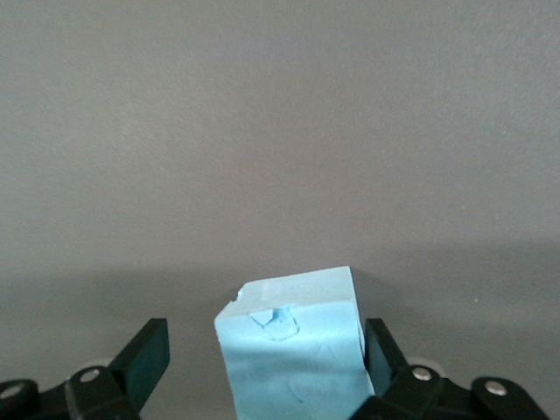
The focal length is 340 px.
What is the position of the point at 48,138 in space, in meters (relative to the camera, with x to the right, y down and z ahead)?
(-0.146, -0.045, 0.210)

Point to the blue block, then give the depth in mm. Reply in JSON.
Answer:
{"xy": [293, 350], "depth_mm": 140}

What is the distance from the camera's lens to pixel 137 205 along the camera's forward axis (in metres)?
0.206

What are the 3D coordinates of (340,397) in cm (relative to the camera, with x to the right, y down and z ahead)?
(2.5, 7.9, 14.2)

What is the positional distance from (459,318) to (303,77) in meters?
0.160

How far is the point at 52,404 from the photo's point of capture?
0.102 m

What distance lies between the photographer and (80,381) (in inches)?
4.09

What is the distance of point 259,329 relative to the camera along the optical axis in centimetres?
14.2

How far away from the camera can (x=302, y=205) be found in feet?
0.635

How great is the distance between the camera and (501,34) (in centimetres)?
17.3

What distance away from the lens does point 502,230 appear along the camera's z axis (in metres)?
0.181

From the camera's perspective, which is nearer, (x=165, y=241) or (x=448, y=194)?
(x=448, y=194)

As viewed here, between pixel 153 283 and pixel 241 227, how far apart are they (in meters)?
0.066

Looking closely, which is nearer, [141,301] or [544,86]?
[544,86]

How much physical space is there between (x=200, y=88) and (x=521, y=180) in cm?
18.3

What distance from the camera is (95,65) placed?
202 millimetres

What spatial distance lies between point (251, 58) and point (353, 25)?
0.190 feet

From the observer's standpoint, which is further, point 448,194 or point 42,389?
point 42,389
